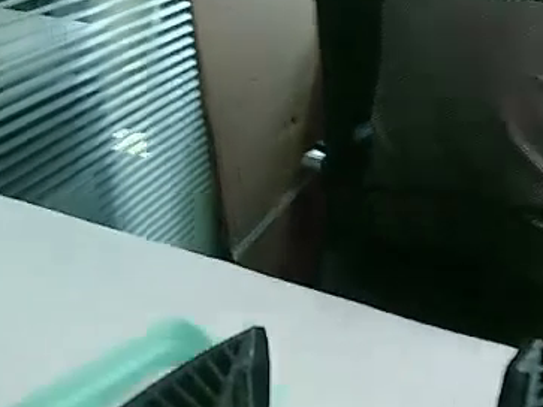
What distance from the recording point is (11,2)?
84.0cm

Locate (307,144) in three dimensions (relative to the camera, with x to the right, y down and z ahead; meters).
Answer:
(0.069, -0.112, 1.288)

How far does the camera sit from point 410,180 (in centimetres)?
77.5

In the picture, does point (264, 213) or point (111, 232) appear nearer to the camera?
point (111, 232)

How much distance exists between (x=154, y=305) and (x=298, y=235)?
0.820 metres

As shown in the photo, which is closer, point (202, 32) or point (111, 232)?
point (111, 232)

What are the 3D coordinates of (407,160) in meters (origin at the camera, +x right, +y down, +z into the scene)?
(0.160, -0.050, 0.791)

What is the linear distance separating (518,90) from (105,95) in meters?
0.566

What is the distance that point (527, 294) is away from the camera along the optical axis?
0.726m

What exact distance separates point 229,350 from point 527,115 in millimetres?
614

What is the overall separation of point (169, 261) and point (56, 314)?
97mm

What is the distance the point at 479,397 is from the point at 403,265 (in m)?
0.356

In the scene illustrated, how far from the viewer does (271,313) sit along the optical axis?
500 mm

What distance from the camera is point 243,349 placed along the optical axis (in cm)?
13.0

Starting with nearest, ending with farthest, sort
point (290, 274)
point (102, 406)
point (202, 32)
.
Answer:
1. point (102, 406)
2. point (202, 32)
3. point (290, 274)

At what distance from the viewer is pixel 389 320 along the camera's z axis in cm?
48.6

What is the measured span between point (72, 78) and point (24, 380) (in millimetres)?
555

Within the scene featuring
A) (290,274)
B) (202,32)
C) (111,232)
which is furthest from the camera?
(290,274)

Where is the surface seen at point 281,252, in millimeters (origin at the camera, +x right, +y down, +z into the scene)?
(20, 93, 1286)

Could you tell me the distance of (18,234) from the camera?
592 mm

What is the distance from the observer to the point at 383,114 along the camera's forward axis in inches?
31.03

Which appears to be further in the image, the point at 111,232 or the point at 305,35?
the point at 305,35

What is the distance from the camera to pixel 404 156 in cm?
79.2
